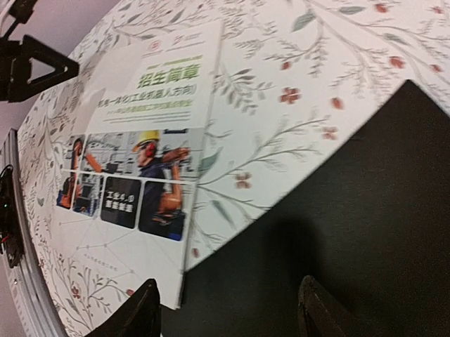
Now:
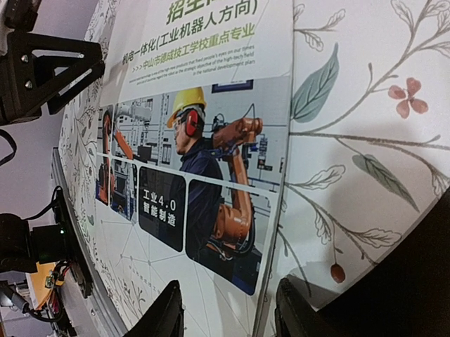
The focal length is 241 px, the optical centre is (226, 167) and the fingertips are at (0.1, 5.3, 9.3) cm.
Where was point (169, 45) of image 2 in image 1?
[139, 102]
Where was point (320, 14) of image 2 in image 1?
[220, 128]
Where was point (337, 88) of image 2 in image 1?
[214, 168]
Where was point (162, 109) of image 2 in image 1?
[129, 141]
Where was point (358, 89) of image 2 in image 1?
[222, 171]
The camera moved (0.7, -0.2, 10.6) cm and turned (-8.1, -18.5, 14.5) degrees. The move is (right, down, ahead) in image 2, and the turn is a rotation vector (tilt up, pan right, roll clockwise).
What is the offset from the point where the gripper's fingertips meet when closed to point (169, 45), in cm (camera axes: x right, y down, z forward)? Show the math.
Match in image 1: (139, 102)
Lens distortion: too large to triangulate
Estimated depth ~ 14.5 cm
Right of the camera ~ -3.8 cm
Down from the camera ~ -8.3 cm
From the fingertips = (right, down, depth) - fingertips = (-3.8, -8.3, 14.5) - (0.1, 5.3, 9.3) = (-3.9, -13.6, 5.2) cm
Is that point where the fingertips would close? no
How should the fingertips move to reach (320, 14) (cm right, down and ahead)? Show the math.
Match in image 1: (220, 128)
Lens distortion: too large to triangulate
Estimated depth ~ 8.0 cm
Right of the camera ~ 3.9 cm
Down from the camera ~ -6.3 cm
From the fingertips = (right, down, depth) - fingertips = (3.9, -6.3, 8.0) - (0.1, 5.3, 9.3) = (3.8, -11.6, -1.3) cm
Is that point where the fingertips would close? no
